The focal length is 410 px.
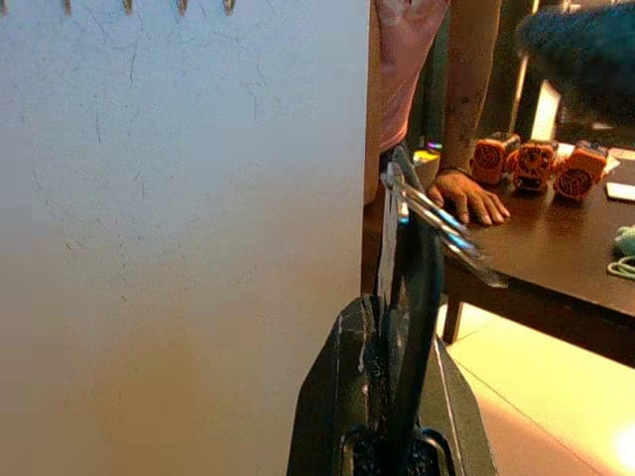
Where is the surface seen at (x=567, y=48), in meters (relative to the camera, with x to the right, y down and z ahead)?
(0.062, -0.049, 0.104)

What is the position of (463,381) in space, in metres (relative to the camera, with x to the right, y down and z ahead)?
(0.026, 0.027, 0.076)

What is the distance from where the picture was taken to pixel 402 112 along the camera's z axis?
32.76 inches

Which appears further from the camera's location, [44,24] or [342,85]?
[342,85]

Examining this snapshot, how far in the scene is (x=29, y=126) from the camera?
30.2 cm

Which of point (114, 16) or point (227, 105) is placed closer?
point (114, 16)

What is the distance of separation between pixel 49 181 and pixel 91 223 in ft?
0.160

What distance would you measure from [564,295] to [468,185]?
27.9 centimetres

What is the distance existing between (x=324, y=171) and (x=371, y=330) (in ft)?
1.321

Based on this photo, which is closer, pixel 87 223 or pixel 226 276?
pixel 87 223

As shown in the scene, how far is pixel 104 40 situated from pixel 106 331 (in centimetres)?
27.2

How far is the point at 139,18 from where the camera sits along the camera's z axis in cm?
31.2

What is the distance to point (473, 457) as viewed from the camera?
63 millimetres

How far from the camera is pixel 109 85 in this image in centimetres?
32.0

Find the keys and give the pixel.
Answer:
(437, 223)

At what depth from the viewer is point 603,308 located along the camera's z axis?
0.474 meters

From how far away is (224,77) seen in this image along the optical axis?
36.9 centimetres

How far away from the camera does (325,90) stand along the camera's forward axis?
0.433 meters
